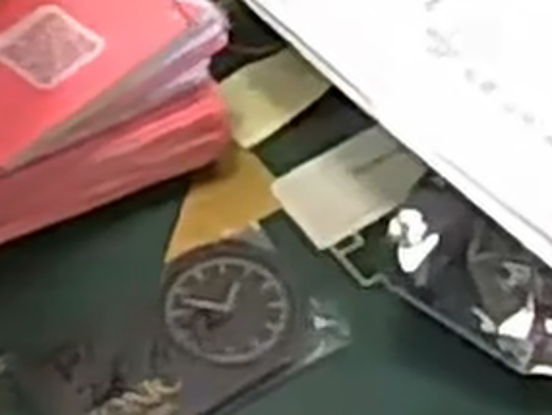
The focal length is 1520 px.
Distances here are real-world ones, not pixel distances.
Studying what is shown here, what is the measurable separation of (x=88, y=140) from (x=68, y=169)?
0.036ft

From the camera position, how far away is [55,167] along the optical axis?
470 millimetres

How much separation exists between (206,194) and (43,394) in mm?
88

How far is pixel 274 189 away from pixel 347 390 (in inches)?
3.09

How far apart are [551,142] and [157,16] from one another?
0.127 metres

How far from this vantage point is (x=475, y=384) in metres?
0.461

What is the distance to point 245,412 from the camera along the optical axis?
0.451m

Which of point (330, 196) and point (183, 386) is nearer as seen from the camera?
point (183, 386)

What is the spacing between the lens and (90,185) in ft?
1.577

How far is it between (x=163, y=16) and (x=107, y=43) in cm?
2.0

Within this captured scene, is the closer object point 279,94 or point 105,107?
point 105,107

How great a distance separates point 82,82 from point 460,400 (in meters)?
0.149

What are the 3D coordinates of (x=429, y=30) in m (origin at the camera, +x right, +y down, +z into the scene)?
(0.047, -0.054, 0.463)

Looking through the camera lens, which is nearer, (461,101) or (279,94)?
(461,101)

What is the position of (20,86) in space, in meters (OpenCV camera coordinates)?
(-0.077, -0.037, 0.462)

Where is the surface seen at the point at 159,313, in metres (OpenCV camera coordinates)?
(-0.036, 0.032, 0.469)

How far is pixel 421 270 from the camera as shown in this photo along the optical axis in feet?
1.470

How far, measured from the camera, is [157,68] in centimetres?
46.8

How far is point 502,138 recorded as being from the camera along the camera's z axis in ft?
1.469

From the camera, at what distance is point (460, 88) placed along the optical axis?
0.455 meters

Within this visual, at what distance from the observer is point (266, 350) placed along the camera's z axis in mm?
457
